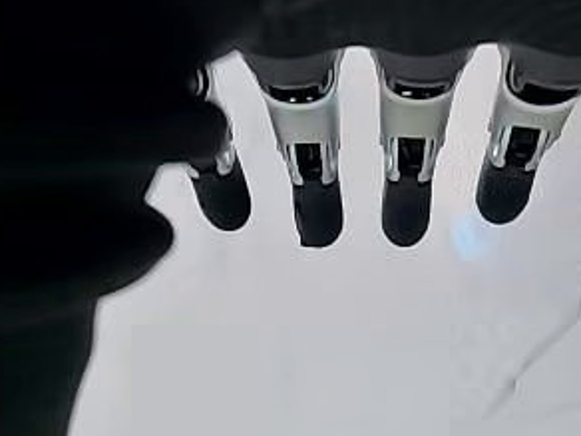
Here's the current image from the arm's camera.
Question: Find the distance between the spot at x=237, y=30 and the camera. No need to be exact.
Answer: Approximately 0.06 metres

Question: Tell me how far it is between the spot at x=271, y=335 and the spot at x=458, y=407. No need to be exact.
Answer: Approximately 0.28 metres

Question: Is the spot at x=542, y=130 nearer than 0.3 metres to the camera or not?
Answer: Yep

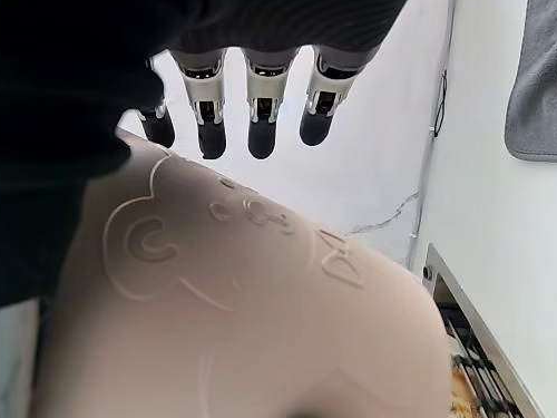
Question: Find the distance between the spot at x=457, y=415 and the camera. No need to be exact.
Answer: Approximately 0.47 metres

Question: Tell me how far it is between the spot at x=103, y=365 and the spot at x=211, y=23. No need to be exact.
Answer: Approximately 0.08 metres

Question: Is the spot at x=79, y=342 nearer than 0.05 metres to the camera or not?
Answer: Nope

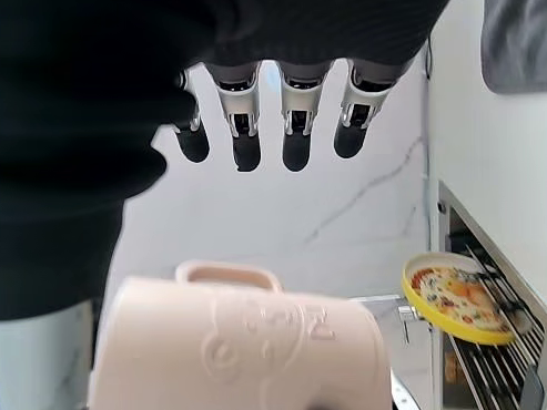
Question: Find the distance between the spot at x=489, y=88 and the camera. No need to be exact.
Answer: Approximately 0.43 metres

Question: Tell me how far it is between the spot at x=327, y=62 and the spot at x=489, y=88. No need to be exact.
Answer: Approximately 0.43 metres

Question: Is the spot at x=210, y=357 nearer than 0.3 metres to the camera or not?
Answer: Yep

